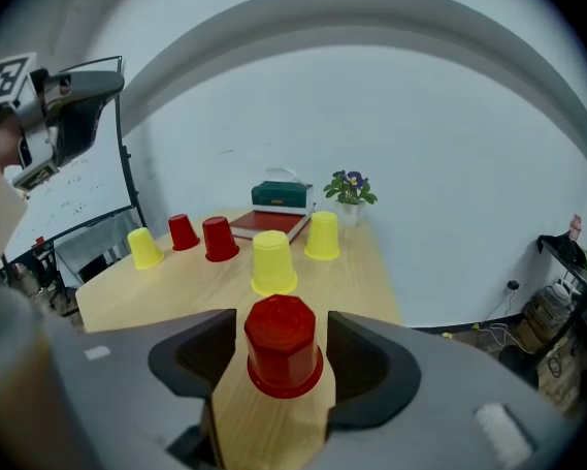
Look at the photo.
- the point at <314, 191>/the point at <230, 317> closer to camera: The point at <230, 317>.
- farther of the point at <243, 370> and the red cup at <282, 346>: The point at <243, 370>.
- the point at <366, 327> vs the point at <290, 158> closest: The point at <366, 327>.
- the point at <189, 136> observed depth: 55 centimetres.
- camera-to-point at <360, 310> distance: 18 centimetres.
